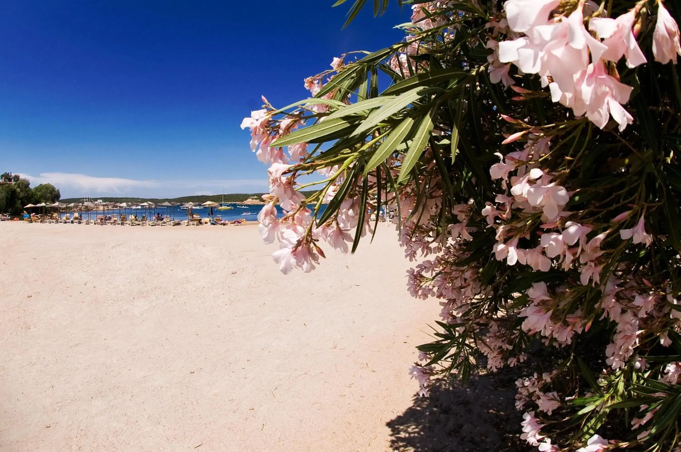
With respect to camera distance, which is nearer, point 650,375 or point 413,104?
point 413,104

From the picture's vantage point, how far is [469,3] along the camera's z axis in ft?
3.53

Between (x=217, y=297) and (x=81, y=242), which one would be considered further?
(x=81, y=242)

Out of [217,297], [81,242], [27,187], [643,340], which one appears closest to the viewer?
[643,340]

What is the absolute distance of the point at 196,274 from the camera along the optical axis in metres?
6.61

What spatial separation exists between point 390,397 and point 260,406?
1.08m

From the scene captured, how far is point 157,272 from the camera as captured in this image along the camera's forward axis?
667cm

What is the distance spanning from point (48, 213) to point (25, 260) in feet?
116

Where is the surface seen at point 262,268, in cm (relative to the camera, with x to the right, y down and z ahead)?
(-144, 79, 699)

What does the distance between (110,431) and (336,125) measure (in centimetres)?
326

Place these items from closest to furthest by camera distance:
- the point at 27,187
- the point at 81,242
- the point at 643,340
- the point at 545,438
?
the point at 643,340 < the point at 545,438 < the point at 81,242 < the point at 27,187

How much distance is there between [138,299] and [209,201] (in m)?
31.2

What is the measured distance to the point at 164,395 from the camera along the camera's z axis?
3361mm

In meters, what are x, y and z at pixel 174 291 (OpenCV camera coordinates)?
(-2.64, 1.03, 6.02)

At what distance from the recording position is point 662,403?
1071mm

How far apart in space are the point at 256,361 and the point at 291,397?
2.63ft

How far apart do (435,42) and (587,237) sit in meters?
1.10

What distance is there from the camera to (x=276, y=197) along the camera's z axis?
3.01ft

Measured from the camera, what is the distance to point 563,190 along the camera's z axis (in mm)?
720

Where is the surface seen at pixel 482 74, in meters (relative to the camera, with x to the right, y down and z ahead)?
(0.40, -0.43, 1.07)

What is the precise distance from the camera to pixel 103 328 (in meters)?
4.86

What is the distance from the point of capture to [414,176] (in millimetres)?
1082
